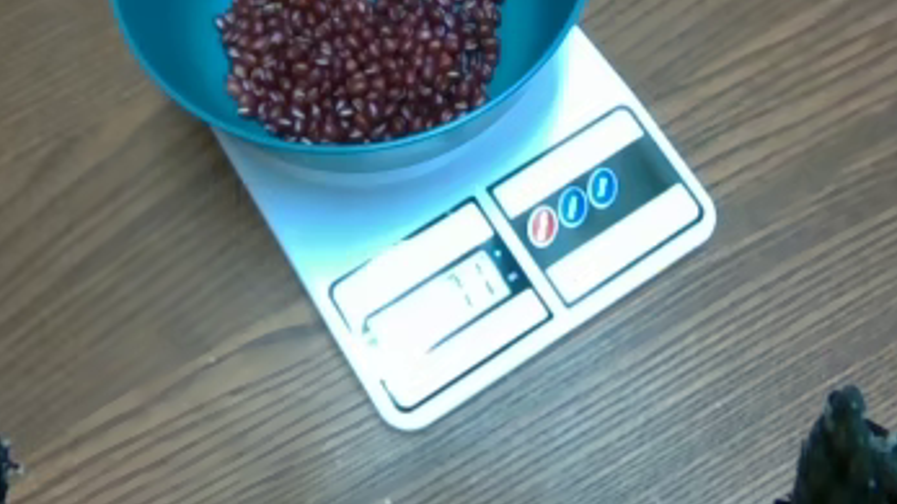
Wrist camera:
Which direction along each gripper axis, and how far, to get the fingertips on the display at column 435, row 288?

right 9 mm, down 115 mm, forward 195 mm

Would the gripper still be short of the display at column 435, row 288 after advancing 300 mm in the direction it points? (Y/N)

N

